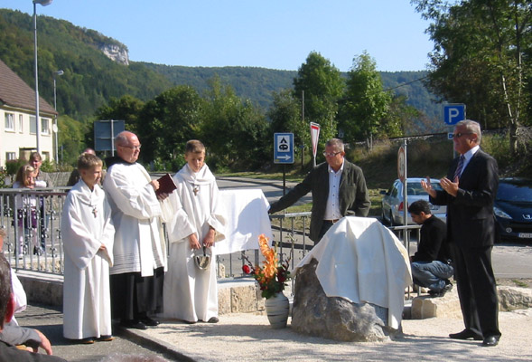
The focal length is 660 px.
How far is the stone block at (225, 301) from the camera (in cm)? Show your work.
Edges: (224, 287), (225, 314)
Actual size ~ 32.4 cm
Size in pixels = sqrt((225 - 224)**2 + (314 - 287)**2) = 27 px
Depth = focal length * actual size / size in pixels = 660 * 32.4 / 27 = 792.0 cm
